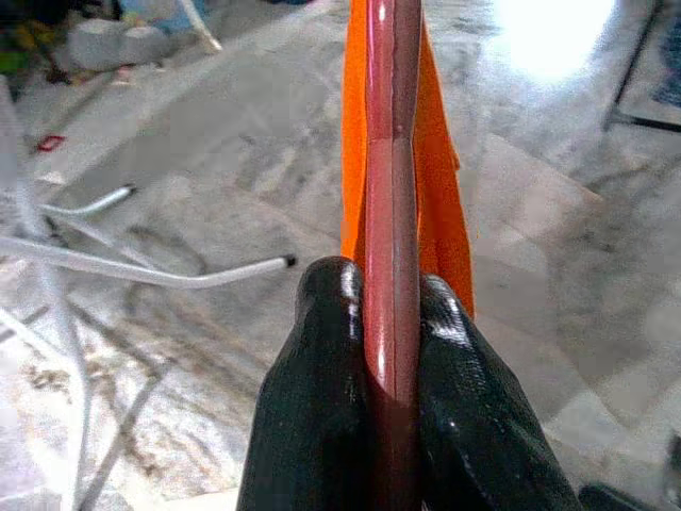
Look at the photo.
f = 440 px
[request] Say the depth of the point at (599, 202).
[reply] approximately 38 inches
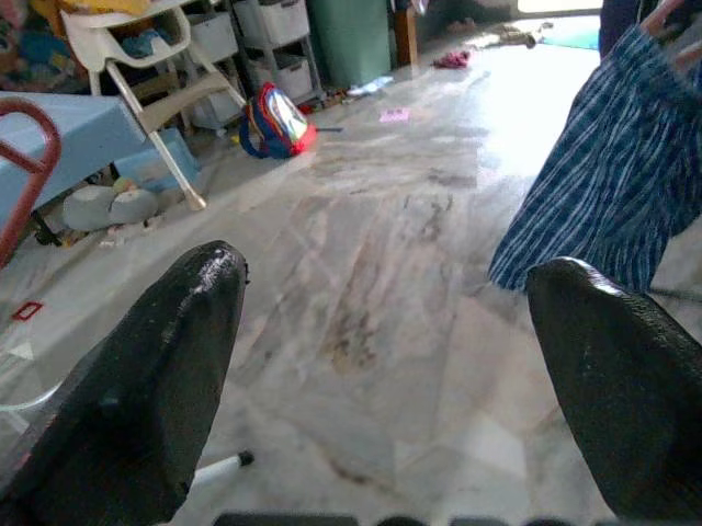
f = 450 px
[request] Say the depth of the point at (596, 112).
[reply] approximately 17 inches
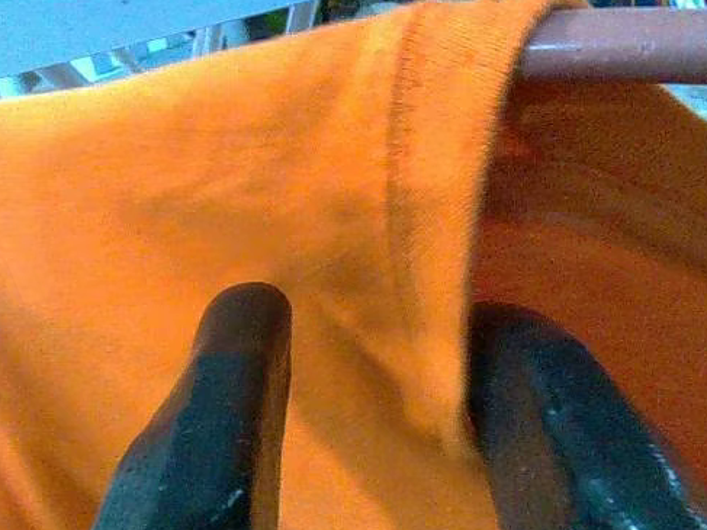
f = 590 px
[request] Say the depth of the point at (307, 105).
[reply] approximately 3 inches
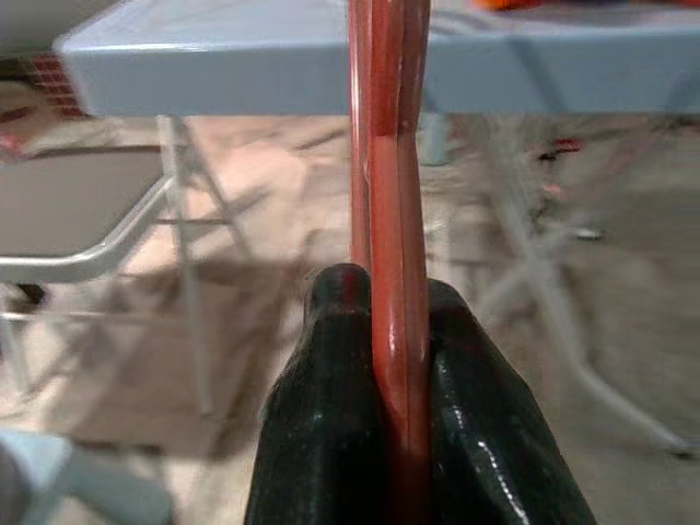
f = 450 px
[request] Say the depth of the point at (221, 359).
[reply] approximately 38 inches
